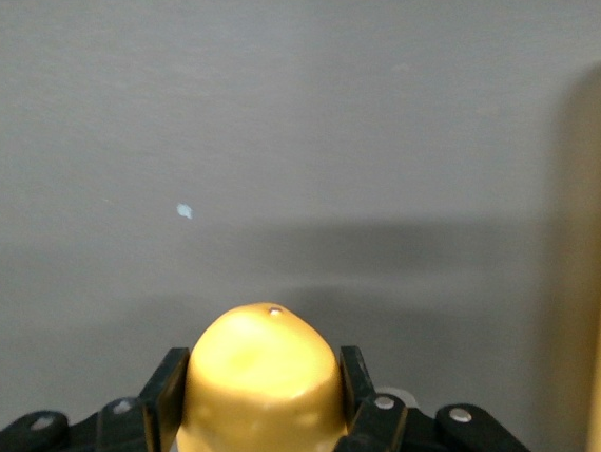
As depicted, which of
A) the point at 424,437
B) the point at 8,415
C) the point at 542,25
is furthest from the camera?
the point at 8,415

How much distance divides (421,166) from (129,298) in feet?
0.61

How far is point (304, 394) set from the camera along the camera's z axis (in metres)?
0.13

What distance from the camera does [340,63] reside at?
8.73 inches

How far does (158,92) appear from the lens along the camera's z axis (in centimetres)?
22.1

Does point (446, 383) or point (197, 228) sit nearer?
point (197, 228)

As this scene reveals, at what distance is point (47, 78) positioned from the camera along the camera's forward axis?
218mm

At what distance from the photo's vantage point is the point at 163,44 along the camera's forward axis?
0.712ft

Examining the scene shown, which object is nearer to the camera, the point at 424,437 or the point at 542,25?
the point at 424,437

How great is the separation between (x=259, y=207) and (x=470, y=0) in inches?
6.24

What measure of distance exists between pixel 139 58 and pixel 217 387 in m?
0.18

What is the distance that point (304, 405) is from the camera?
128mm

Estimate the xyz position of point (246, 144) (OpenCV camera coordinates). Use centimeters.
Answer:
(-3.0, -4.5, 22.7)

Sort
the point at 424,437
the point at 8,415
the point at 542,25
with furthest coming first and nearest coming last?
1. the point at 8,415
2. the point at 542,25
3. the point at 424,437

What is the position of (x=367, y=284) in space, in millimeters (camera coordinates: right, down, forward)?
(39, 35, 242)

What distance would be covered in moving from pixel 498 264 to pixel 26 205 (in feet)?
0.90

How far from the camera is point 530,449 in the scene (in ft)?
0.86

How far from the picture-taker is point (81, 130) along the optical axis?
0.22 m

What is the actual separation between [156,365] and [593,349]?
0.874ft

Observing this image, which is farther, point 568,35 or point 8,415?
point 8,415

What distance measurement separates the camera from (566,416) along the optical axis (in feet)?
0.85

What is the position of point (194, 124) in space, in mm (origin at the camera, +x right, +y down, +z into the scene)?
(-59, -56, 224)
